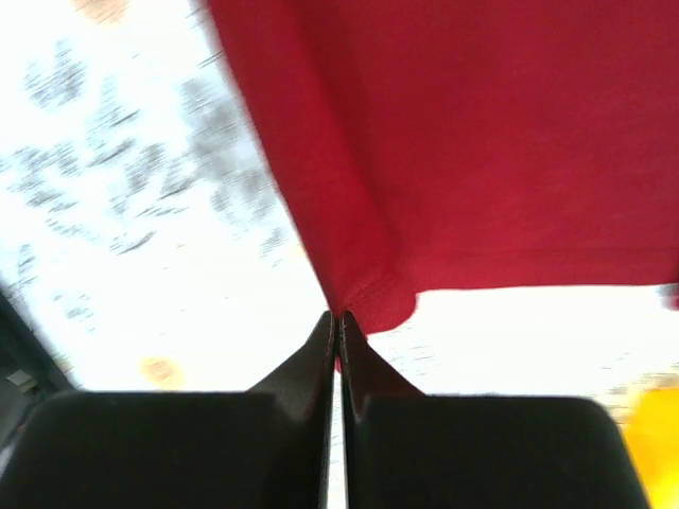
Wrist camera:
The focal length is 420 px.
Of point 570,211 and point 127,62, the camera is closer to point 127,62.
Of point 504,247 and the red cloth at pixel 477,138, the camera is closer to the red cloth at pixel 477,138.
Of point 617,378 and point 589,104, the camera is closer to point 589,104.
